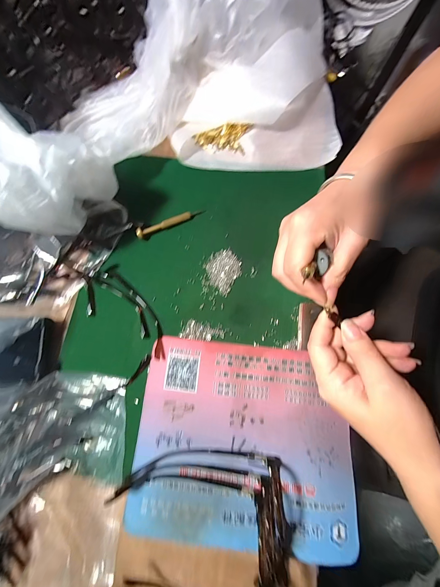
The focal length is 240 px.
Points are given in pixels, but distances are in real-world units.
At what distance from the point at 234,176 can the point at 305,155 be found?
10.7 cm

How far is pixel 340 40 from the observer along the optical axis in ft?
1.285

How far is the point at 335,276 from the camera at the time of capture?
18.9 cm

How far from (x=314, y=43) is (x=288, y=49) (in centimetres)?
5.7

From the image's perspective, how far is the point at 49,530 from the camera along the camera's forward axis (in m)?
0.243

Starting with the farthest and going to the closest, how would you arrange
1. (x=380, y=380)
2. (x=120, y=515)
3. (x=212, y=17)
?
(x=212, y=17)
(x=120, y=515)
(x=380, y=380)

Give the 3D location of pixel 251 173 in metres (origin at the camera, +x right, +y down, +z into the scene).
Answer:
(0.045, -0.174, 0.341)

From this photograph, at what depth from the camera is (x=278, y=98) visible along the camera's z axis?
0.325 metres

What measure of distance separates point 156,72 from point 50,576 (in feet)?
1.920

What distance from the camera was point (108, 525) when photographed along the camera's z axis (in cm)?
24.1

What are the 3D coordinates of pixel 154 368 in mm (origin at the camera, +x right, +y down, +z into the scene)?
(-78, 88, 278)

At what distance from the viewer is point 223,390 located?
0.270 meters

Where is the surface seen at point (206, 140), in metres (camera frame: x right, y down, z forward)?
(-0.020, -0.230, 0.353)

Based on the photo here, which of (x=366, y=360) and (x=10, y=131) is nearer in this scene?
(x=366, y=360)

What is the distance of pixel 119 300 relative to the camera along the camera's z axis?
302 mm

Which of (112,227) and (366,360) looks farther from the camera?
(112,227)

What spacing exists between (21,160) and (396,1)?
57.6cm

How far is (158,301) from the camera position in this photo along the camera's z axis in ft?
0.988

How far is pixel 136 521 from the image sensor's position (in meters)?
0.239

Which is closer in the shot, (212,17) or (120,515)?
(120,515)

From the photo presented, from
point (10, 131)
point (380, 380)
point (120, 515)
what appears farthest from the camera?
point (120, 515)

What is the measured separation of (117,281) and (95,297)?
34 mm

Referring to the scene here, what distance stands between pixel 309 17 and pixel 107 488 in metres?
0.691
